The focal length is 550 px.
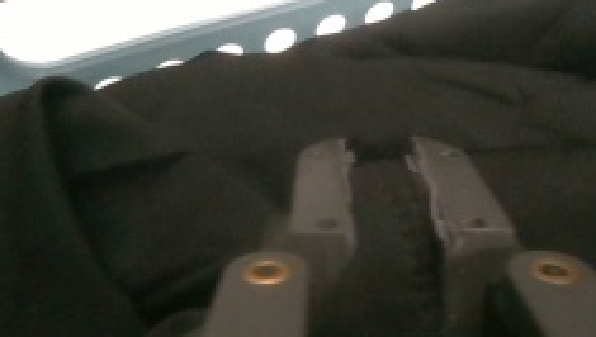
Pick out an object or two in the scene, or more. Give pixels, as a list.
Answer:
- black folded cloth (574,216)

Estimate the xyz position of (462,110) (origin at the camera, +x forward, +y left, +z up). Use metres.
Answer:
(0.103, -0.032, 0.011)

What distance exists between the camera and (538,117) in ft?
0.34

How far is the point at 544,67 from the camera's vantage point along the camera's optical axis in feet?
0.37

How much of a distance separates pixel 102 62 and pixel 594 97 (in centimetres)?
10.5

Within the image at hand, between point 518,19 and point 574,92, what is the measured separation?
0.02 meters

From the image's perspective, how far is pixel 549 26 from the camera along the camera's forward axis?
0.11 meters

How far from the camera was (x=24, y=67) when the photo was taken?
0.12 metres

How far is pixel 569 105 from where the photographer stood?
0.11 meters

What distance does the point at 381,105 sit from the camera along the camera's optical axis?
0.340 ft

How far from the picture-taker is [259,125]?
0.10 metres

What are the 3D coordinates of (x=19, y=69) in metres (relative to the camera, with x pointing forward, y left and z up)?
(0.116, 0.058, 0.021)

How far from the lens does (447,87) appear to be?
10.5 centimetres

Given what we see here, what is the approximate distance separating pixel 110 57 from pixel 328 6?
0.06m
